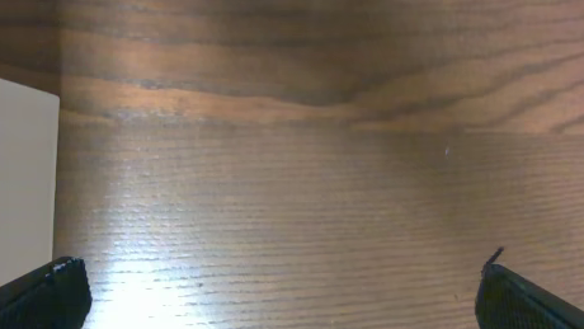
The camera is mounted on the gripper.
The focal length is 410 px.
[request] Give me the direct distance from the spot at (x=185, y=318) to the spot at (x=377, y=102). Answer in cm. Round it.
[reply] 17 cm
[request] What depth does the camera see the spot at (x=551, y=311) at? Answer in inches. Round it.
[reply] 3 in
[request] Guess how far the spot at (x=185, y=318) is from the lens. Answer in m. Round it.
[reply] 0.24 m
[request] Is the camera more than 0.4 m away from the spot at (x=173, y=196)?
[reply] no
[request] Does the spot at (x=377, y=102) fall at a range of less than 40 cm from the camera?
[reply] yes
